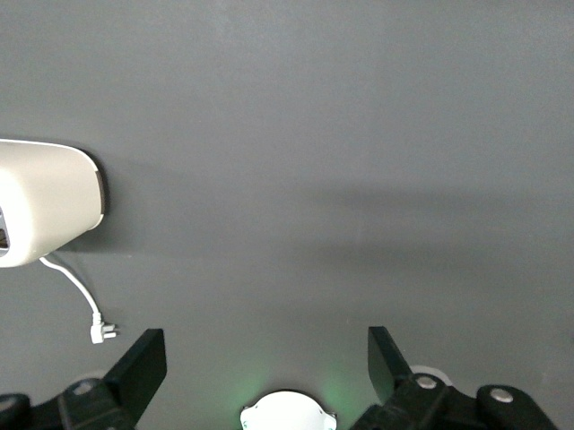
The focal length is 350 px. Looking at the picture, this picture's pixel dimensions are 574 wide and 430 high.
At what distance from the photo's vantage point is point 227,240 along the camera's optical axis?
56.8 cm

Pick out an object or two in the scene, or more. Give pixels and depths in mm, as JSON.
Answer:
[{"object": "white appliance", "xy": [45, 201], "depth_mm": 421}]

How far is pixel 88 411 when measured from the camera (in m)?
0.096

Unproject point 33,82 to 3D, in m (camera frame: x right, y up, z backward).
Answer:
(-0.374, 0.199, -0.503)

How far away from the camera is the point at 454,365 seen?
0.623 m

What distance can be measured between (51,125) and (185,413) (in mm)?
590

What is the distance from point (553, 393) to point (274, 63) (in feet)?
2.452

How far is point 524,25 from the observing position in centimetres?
43.9

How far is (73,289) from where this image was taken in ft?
2.036

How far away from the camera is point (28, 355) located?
0.680 meters

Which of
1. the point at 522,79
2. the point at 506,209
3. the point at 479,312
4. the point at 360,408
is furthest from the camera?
the point at 360,408

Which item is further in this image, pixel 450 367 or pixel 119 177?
pixel 450 367

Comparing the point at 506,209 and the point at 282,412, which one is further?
the point at 282,412

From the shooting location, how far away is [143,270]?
598mm

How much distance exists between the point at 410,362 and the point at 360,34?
1.795 ft

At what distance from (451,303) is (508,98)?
12.85 inches

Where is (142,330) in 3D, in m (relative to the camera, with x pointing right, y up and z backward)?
(-0.274, -0.207, -0.641)

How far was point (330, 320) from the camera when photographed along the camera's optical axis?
0.608m
